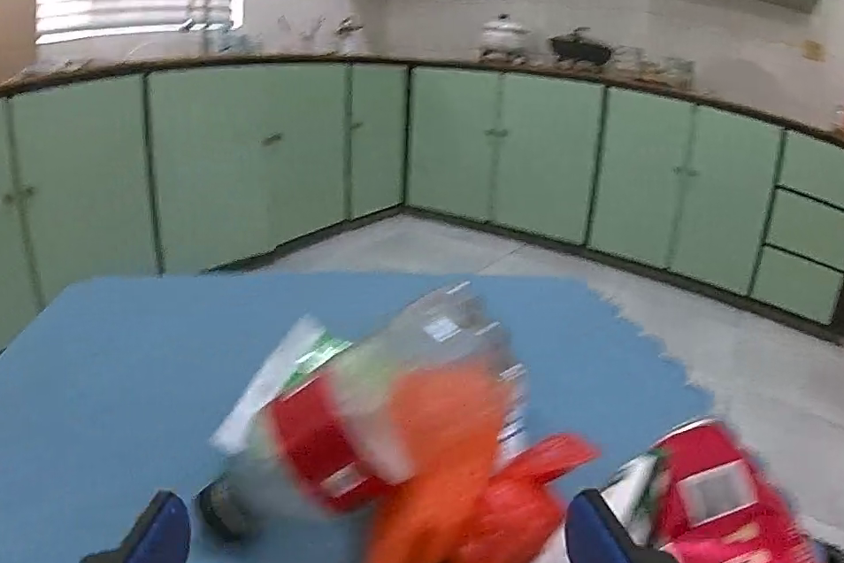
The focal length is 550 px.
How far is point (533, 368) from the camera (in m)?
0.40
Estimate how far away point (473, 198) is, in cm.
241.8
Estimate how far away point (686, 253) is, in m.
1.91
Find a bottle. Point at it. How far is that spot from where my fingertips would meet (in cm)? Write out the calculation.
Where the fingertips would meet: at (377, 502), depth ~ 13.1 cm
Bottle: at (402, 395), depth ~ 21.1 cm
Ahead = object depth - fingertip depth = 21.1 - 13.1 = 8.0 cm
Right of the fingertips ~ 1.0 cm
Down from the fingertips ~ -2.1 cm
Straight-line distance = sqrt(ahead**2 + right**2 + down**2) = sqrt(8.0**2 + 1.0**2 + (-2.1)**2) = 8.3 cm
